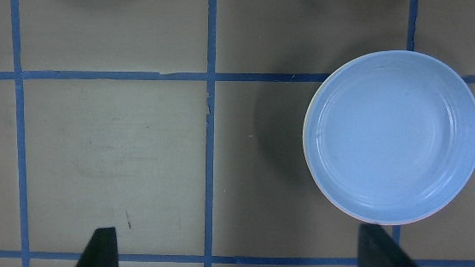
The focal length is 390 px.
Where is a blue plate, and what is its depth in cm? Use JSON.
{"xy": [388, 133], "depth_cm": 48.9}
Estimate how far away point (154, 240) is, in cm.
52.0
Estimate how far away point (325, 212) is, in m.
0.510
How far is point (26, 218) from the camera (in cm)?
52.2
